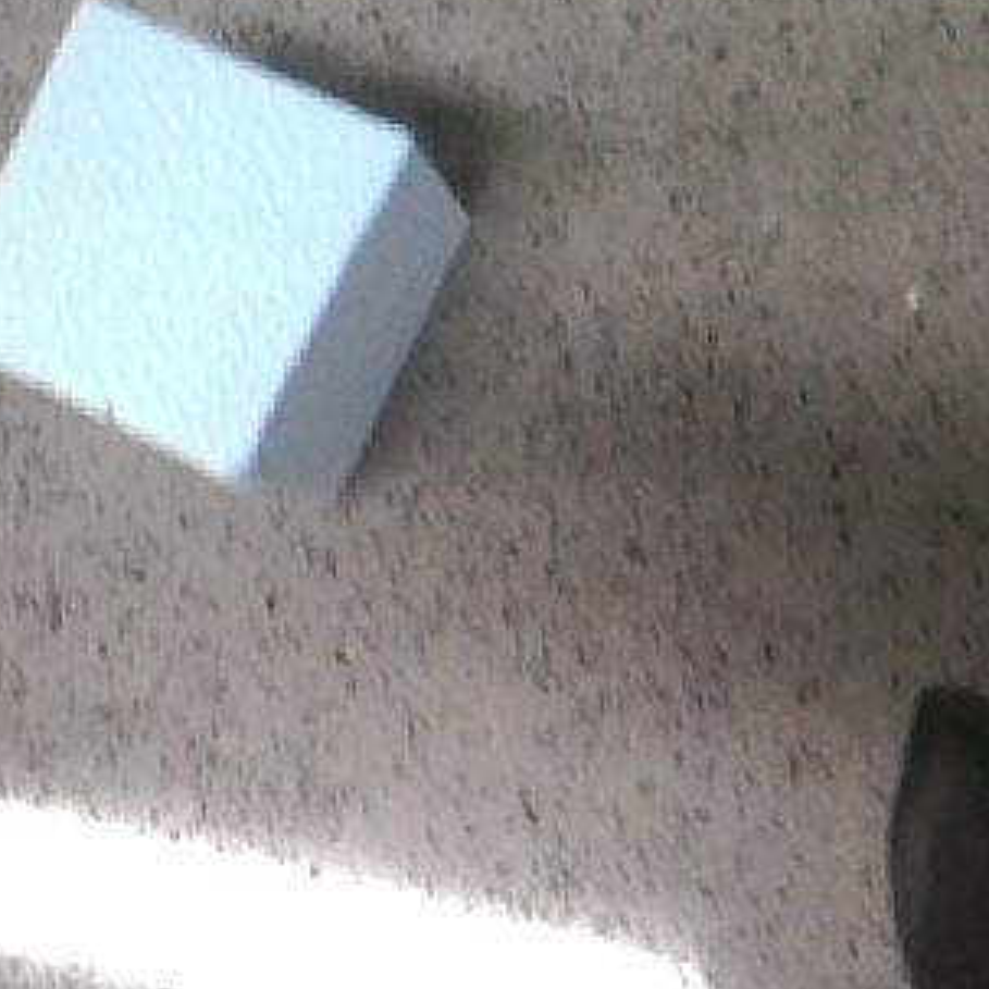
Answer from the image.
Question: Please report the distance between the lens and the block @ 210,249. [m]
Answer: ~0.242 meters

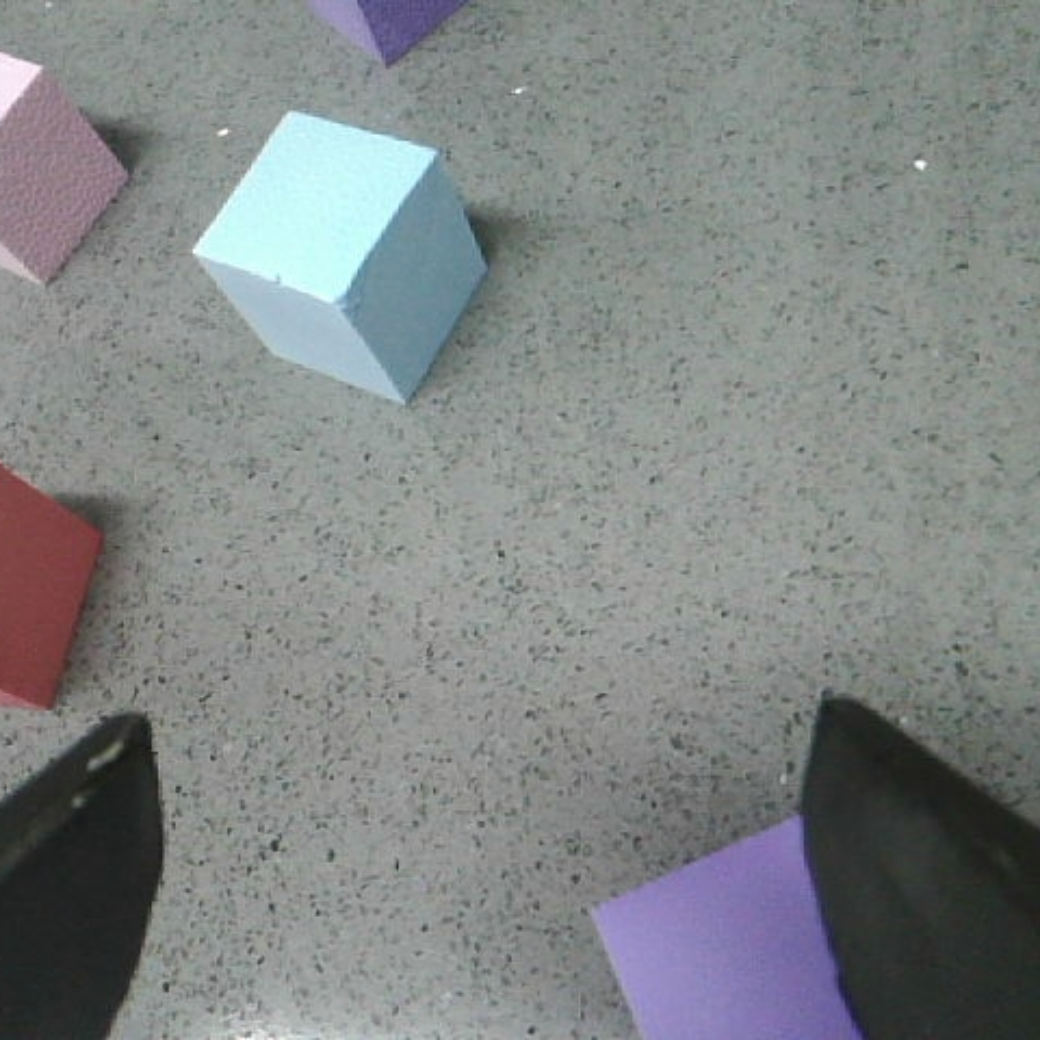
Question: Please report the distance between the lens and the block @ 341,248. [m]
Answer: ~0.316 meters

